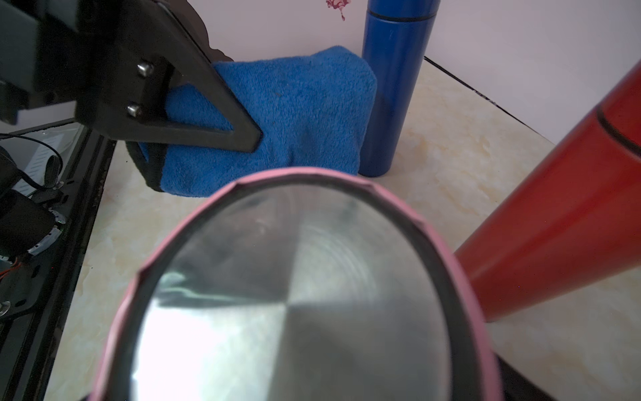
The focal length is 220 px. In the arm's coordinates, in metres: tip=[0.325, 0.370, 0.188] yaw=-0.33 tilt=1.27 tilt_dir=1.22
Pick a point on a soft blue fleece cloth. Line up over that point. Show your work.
Soft blue fleece cloth: at (305, 98)
Going straight down, the gripper lands at: (302, 388)
Error right in the image ≈ -0.007 m
Error up in the image ≈ 0.104 m
Image right, in the arm's axes = (cos(yaw), sin(yaw)) = (cos(-0.33), sin(-0.33)) = (0.946, -0.324)
Image up, in the arm's axes = (-sin(yaw), cos(yaw)) = (0.324, 0.946)
Move = error right × image right + error up × image up = -0.007 × (0.946, -0.324) + 0.104 × (0.324, 0.946) = (0.027, 0.101) m
Goal = tip + move = (0.325, 0.370) + (0.027, 0.101) = (0.352, 0.471) m
Distance to move = √(0.027² + 0.101²) = 0.105 m
Lined up already (within 0.02 m)? 0.105 ≥ 0.02, so no
